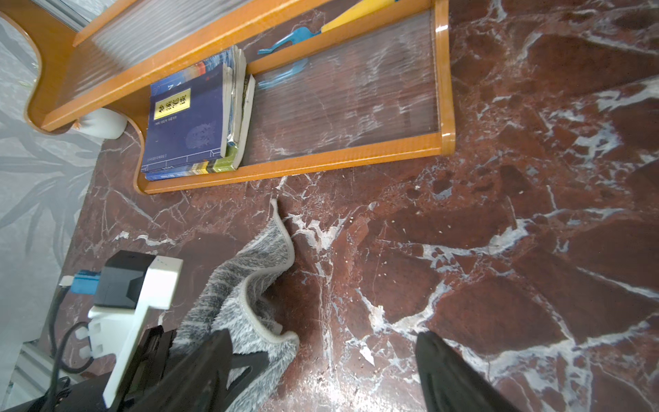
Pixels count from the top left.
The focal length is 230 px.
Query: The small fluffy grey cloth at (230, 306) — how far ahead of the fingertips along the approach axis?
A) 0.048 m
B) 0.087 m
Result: B
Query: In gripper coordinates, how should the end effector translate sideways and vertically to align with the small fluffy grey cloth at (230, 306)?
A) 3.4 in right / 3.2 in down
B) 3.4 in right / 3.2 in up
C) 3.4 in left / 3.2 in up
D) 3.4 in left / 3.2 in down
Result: D
